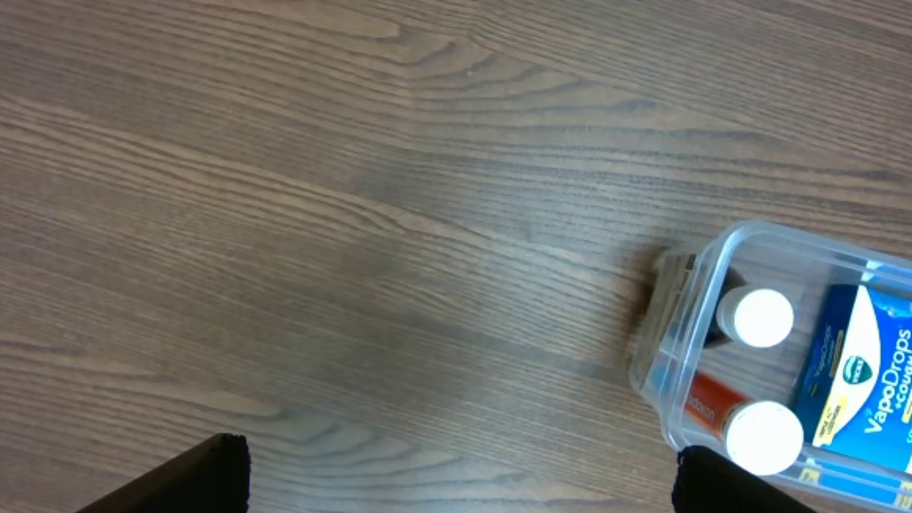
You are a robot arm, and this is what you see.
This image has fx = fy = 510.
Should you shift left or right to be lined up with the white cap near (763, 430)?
Hmm, right.
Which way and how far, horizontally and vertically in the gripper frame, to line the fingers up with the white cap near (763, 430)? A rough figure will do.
Move the gripper 0.14 meters to the right and 0.09 meters down.
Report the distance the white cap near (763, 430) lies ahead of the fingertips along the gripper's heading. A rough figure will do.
0.11 meters ahead.
